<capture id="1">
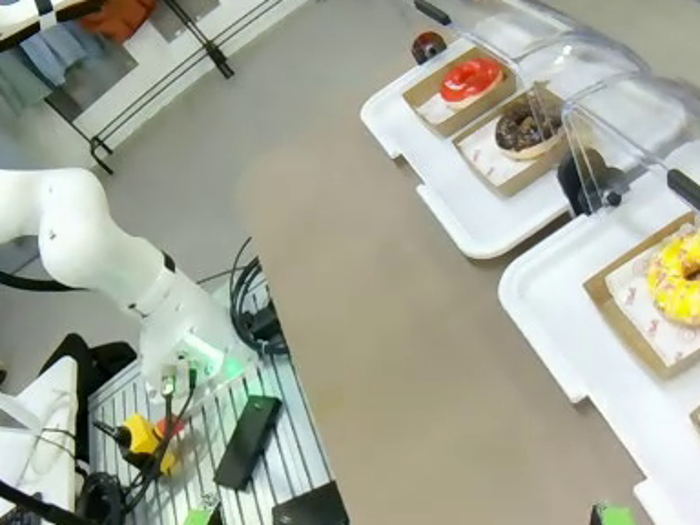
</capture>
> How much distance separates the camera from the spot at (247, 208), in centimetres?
Approximately 109.2 cm
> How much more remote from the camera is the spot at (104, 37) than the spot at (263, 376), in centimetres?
Approximately 268.5 cm
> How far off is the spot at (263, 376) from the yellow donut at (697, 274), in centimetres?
Approximately 68.8 cm
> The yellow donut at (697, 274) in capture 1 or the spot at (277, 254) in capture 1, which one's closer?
The yellow donut at (697, 274) in capture 1
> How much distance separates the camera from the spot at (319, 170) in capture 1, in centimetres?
Approximately 104.4 cm
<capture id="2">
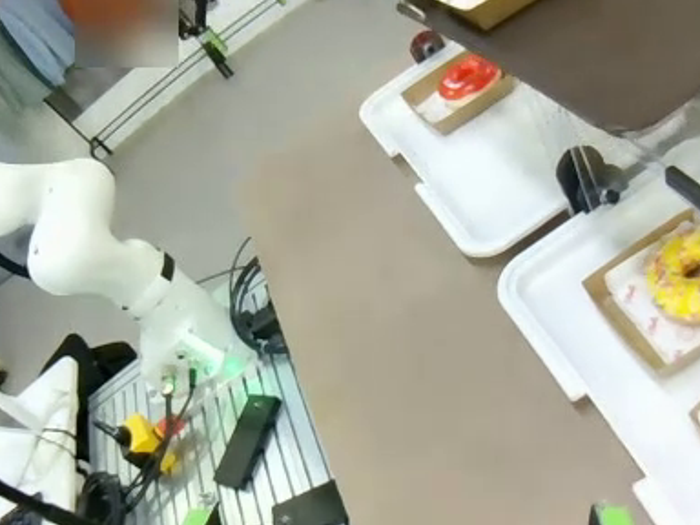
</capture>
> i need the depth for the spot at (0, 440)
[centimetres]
Approximately 129.8 cm
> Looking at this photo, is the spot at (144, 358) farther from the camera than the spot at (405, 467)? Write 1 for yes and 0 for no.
1
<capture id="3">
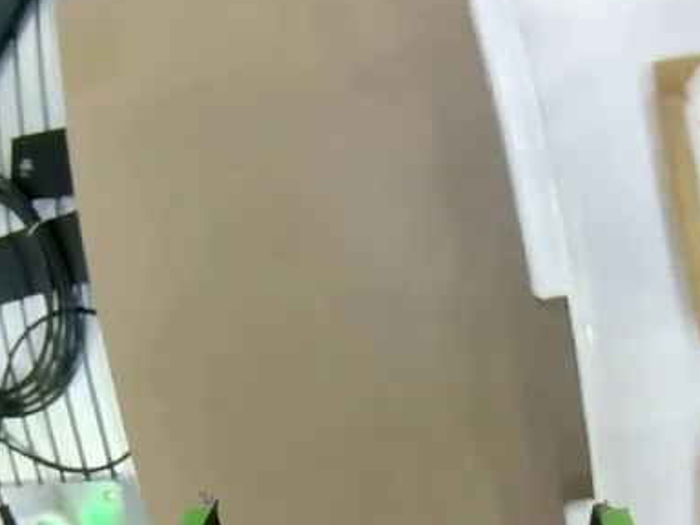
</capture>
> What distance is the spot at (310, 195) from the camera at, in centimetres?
Approximately 33.9 cm
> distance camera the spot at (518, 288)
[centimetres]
Approximately 31.5 cm
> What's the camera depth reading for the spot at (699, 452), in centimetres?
Approximately 28.7 cm
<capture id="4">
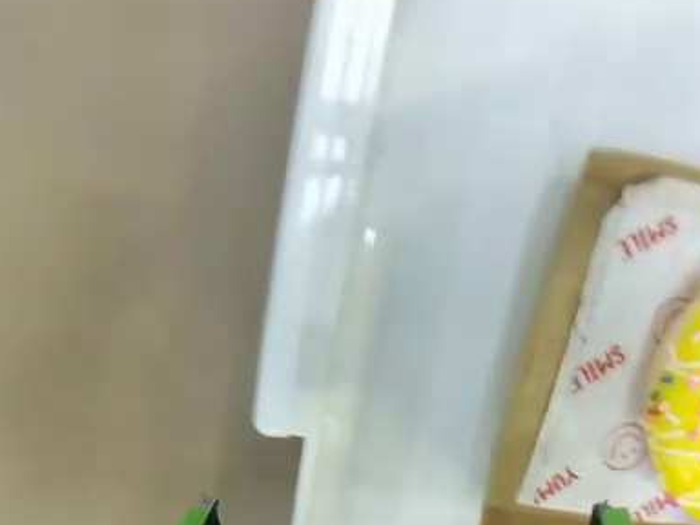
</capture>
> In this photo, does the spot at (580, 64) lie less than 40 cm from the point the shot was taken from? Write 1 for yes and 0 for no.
1
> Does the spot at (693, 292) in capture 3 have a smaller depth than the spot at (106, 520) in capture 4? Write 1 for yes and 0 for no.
0
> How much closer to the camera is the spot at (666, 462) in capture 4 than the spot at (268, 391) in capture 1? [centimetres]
83.4 cm
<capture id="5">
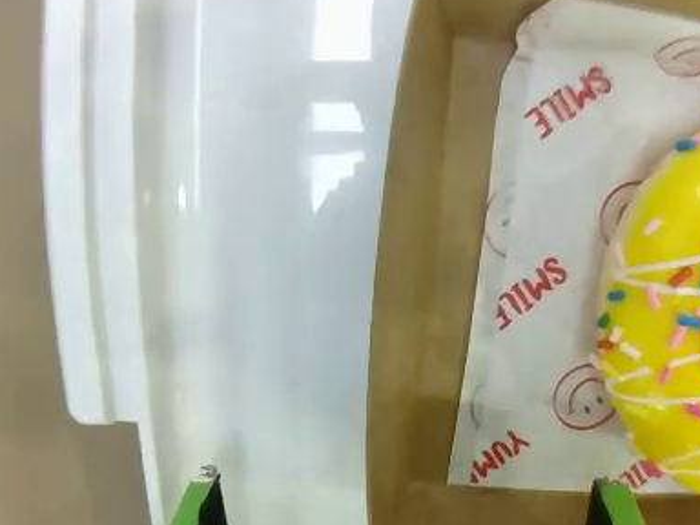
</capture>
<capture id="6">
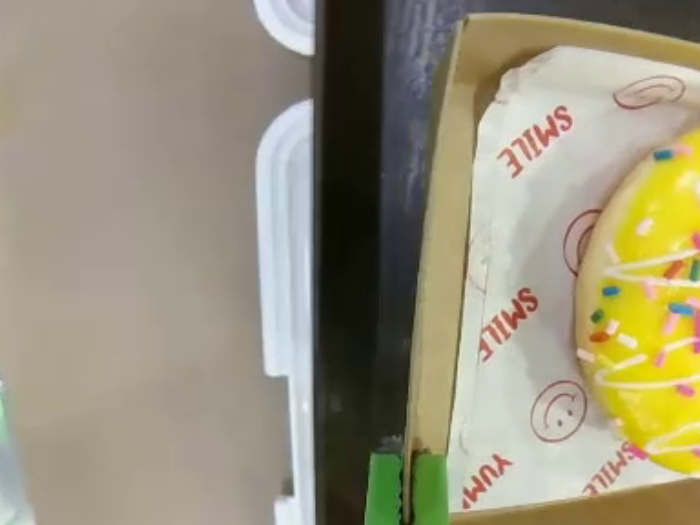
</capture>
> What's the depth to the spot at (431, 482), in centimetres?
Approximately 13.1 cm
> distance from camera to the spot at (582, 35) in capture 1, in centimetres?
Approximately 63.1 cm
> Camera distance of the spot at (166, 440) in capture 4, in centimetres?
Approximately 21.8 cm
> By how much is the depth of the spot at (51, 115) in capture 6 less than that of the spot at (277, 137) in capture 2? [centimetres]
250.5 cm
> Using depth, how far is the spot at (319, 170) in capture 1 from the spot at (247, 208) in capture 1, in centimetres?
Approximately 14.3 cm
